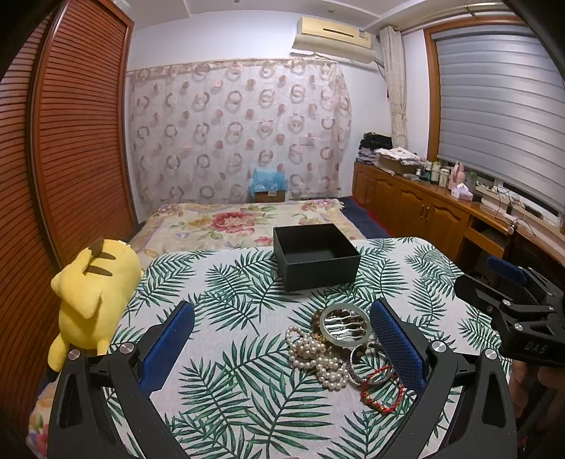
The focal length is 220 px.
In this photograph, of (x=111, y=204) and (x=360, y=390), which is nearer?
(x=360, y=390)

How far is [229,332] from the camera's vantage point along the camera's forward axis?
0.273 meters

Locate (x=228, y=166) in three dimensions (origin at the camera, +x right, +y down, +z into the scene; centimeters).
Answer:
(-53.4, -74.2, 203.4)

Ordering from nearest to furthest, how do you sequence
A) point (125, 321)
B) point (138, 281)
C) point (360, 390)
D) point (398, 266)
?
point (360, 390)
point (125, 321)
point (398, 266)
point (138, 281)

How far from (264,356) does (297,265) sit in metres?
0.141

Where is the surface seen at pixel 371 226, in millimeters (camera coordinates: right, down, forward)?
(539, -87, 1240)

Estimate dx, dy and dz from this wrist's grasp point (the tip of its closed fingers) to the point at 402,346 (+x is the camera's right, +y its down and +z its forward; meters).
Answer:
(0.050, 0.009, -0.058)

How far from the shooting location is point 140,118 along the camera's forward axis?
1.562 metres

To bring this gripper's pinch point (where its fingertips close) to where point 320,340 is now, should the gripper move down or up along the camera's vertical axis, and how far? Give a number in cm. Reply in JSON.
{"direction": "down", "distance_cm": 8.8}

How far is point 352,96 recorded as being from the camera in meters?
1.898

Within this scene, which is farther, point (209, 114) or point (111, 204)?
point (209, 114)

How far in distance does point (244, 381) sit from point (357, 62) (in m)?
2.749

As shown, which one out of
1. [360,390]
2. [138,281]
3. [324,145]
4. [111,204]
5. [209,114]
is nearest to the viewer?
[360,390]

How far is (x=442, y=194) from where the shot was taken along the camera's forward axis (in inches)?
47.21

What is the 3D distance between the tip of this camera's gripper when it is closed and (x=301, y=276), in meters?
0.208

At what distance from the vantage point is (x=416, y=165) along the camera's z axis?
1567 mm

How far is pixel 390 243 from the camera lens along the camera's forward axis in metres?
0.488

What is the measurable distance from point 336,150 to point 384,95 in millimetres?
992

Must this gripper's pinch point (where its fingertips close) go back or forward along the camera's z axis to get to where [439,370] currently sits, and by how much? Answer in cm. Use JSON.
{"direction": "back", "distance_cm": 8.2}

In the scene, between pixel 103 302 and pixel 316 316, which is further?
pixel 103 302

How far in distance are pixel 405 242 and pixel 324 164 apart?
1.878 metres

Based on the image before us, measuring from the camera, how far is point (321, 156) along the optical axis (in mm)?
2139

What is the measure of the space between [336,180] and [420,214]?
1.092m

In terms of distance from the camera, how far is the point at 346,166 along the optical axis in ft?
7.437

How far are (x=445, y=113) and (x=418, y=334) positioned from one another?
2.244 metres

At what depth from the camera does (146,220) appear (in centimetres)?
124.5

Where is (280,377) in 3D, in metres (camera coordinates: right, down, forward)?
(-0.002, 0.158, 0.215)
